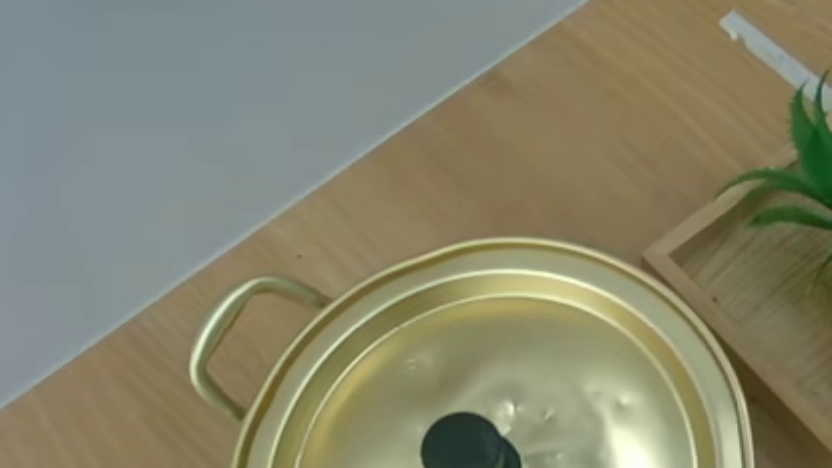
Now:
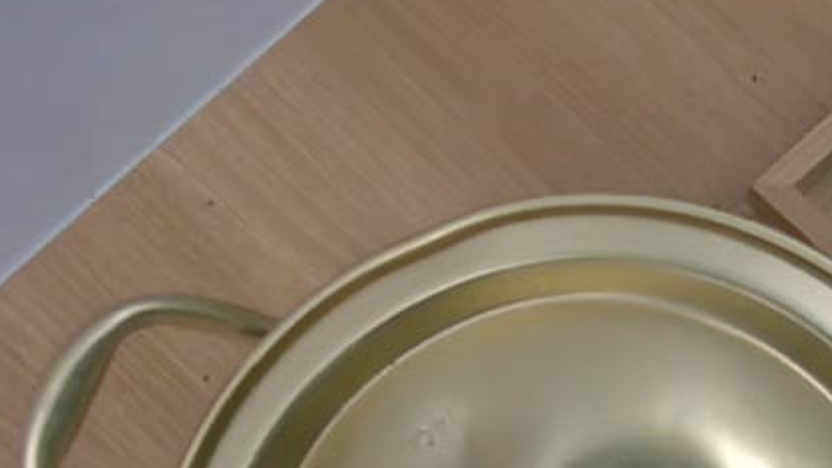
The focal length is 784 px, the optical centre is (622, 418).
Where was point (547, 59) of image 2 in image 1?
[527, 178]
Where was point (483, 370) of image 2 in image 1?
[450, 331]
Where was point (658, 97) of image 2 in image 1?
[596, 204]
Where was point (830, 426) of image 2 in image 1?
[644, 368]
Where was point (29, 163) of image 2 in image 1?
[188, 227]
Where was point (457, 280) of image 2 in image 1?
[441, 280]
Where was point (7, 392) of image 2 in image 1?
[150, 368]
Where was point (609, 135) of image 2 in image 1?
[562, 226]
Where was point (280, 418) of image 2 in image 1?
[332, 350]
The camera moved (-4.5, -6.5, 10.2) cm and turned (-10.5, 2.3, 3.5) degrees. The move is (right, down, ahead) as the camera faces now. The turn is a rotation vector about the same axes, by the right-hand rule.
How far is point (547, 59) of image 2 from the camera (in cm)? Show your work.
In image 1: (527, 178)
Lens distortion: small
With the camera's turn undone = (527, 178) rotated by (10.5, -2.3, -3.5) degrees = (466, 15)
Parallax in x = 466 - 547 = -81 px
Pixels from centre = 466 - 622 = -156 px
Depth = (focal length · move right - pixels from centre · move ahead) / parallax = (784 · (-4.5) - (-156) · 10.2) / (-81) = (-3528 - (-1591.2)) / (-81) = -1936.8 / (-81) = 23.9 cm
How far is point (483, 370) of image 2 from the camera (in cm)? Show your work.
In image 1: (450, 331)
Lens distortion: small
With the camera's turn undone = (450, 331) rotated by (10.5, -2.3, -3.5) degrees = (400, 192)
Parallax in y = 192 - 370 = -178 px
Pixels from centre = 192 - 418 = -226 px
Depth = (focal length · move down - pixels from centre · move ahead) / parallax = (784 · (-6.5) - (-226) · 10.2) / (-178) = (-5096 - (-2305.2)) / (-178) = -2790.8 / (-178) = 15.7 cm
